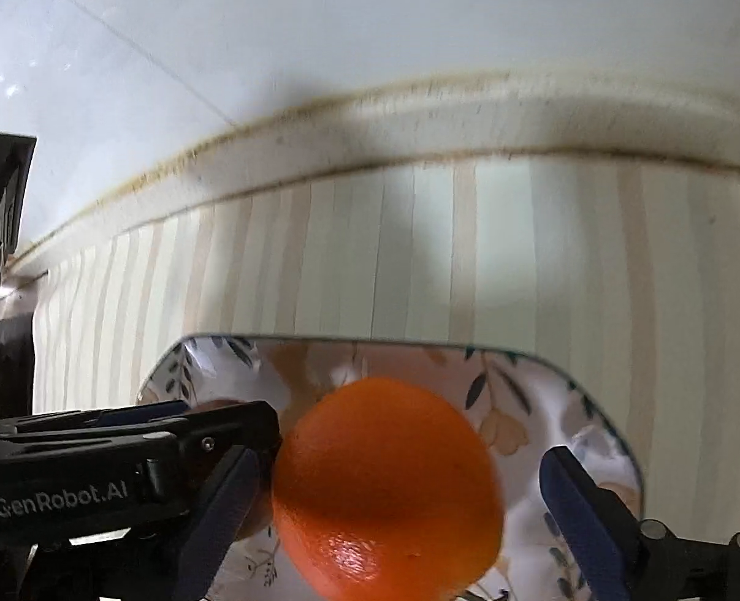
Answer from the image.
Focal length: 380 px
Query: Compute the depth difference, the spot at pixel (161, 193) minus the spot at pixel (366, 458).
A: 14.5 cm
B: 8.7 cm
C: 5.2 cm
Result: A: 14.5 cm
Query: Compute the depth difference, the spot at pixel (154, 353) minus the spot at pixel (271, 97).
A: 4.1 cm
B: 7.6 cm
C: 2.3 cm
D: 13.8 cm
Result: B: 7.6 cm
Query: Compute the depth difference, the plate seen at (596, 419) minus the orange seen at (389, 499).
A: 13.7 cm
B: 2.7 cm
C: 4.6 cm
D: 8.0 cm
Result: B: 2.7 cm
